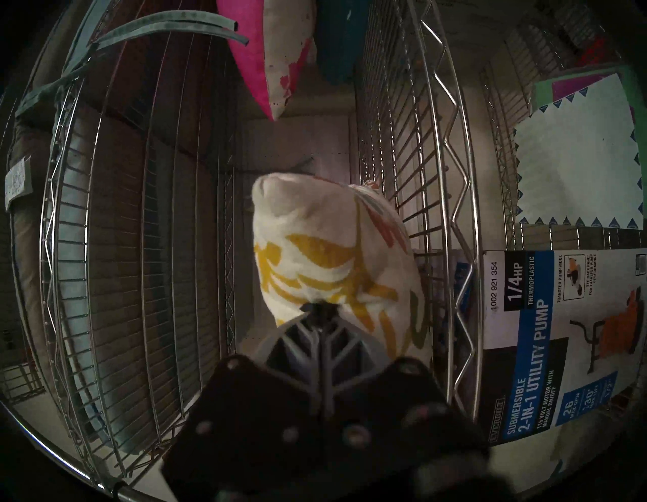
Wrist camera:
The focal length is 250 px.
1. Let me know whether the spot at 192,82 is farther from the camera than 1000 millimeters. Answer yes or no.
No.
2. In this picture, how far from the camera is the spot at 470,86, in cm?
The depth is 65.7 centimeters.
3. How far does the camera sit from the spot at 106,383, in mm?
Depth: 244 millimeters.
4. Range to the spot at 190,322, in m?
About 0.453 meters from the camera.
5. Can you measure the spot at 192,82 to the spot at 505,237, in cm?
~85.7 centimeters
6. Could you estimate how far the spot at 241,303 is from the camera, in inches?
Depth: 27.5 inches.
